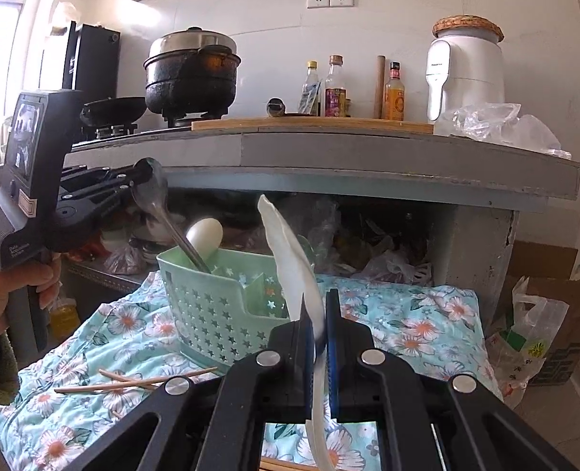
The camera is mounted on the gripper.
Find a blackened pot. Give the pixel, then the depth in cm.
(191,73), 63.2cm

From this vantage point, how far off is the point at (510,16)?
roughly 61.0cm

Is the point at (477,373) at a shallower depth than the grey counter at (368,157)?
yep

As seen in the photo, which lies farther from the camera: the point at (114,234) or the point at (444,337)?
the point at (114,234)

